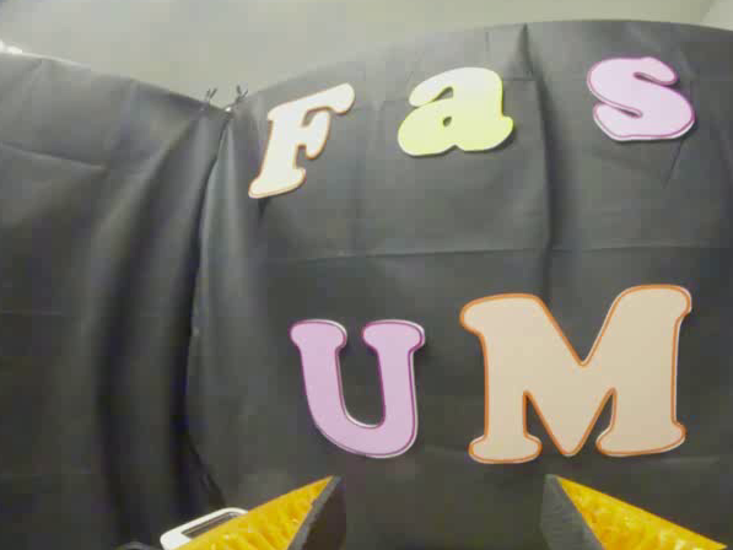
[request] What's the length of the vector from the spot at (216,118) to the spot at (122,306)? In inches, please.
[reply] approx 27.7 inches
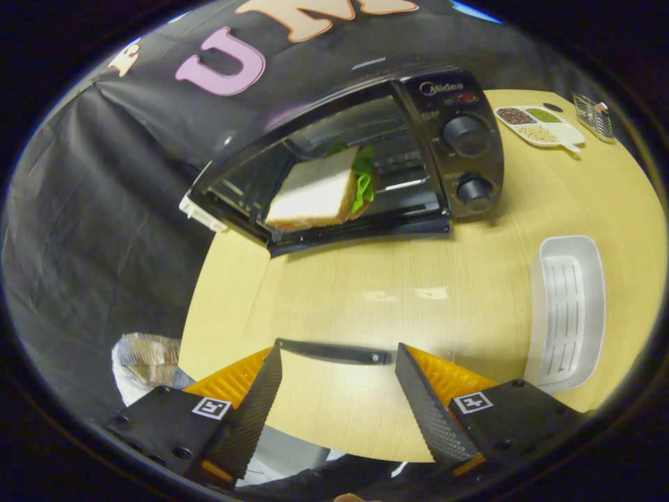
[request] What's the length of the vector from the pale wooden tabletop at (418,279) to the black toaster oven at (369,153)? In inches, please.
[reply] approx 6.3 inches
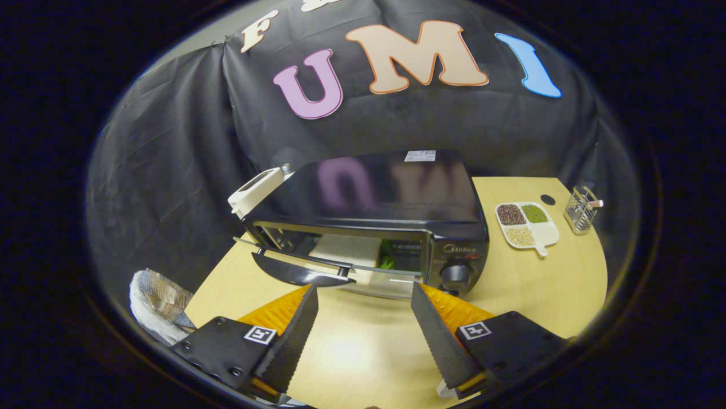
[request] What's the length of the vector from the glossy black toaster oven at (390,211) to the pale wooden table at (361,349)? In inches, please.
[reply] approx 9.5 inches
